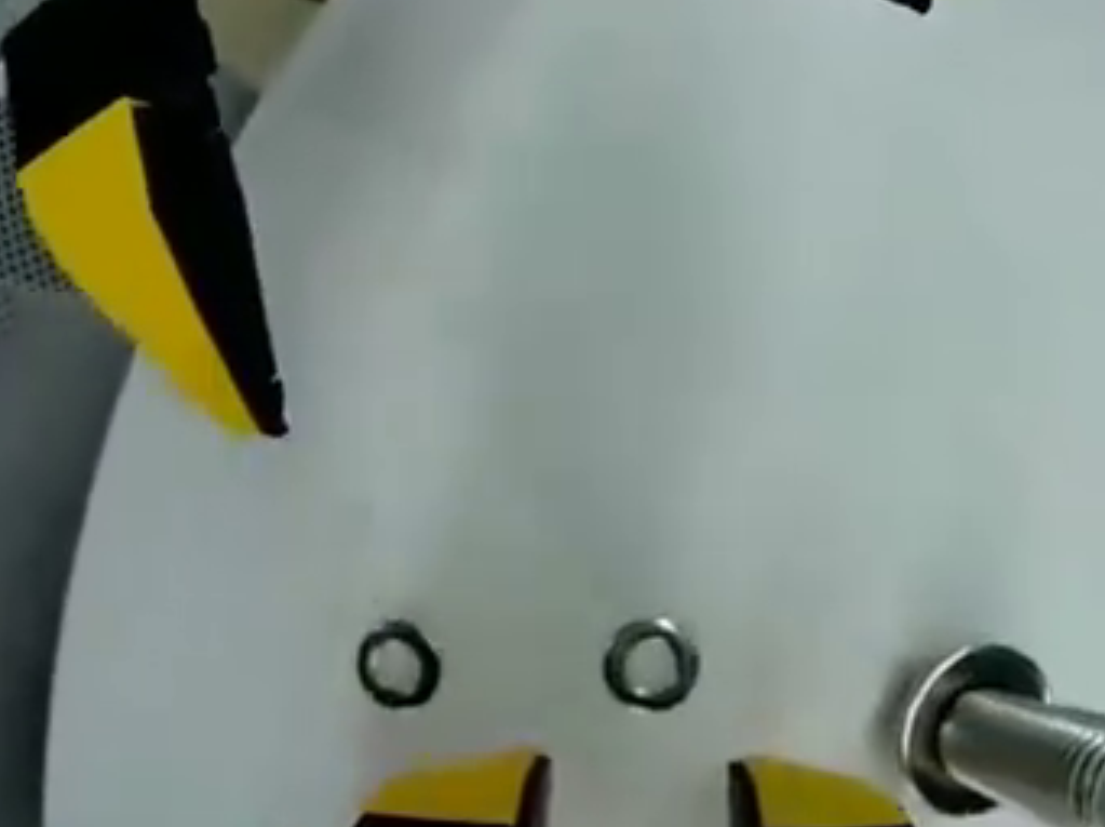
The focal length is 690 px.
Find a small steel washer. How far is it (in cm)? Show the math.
Position in the image: (639, 634)
Endpoints: (604, 663), (698, 663)
Span in pixels = 698 - 604 = 94 px
True span: about 1.9 cm
Distance from the camera = focal length * true span / span in pixels = 690 * 1.9 / 94 = 13.9 cm
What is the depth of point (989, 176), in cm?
15.6
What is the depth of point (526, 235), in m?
0.158
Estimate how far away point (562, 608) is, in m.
0.141
